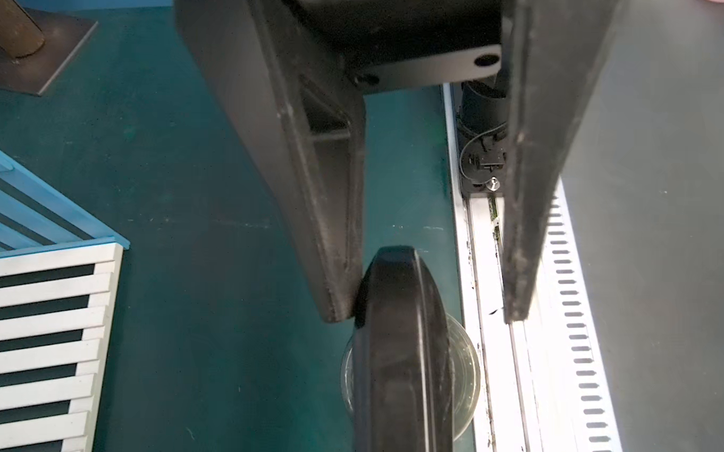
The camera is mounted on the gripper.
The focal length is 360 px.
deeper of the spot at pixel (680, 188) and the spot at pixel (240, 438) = The spot at pixel (680, 188).
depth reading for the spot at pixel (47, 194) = 34.5 centimeters.
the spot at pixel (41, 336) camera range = 37.3 centimeters.
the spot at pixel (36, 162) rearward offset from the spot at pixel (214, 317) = 11.1 centimeters.
